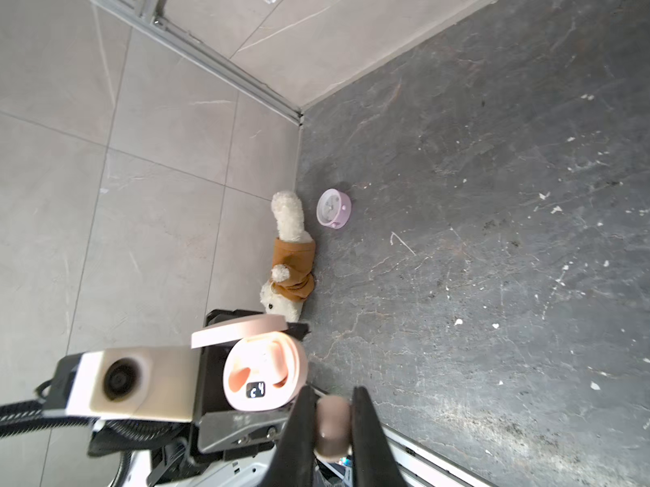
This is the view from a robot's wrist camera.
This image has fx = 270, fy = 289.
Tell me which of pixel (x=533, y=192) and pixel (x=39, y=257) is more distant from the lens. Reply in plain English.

That would be pixel (x=39, y=257).

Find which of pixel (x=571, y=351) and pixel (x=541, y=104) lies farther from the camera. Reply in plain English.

That's pixel (x=541, y=104).

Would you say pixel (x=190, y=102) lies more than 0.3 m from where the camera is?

Yes.

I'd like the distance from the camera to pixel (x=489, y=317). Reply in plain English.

Pixel (x=489, y=317) sits about 0.394 m away.

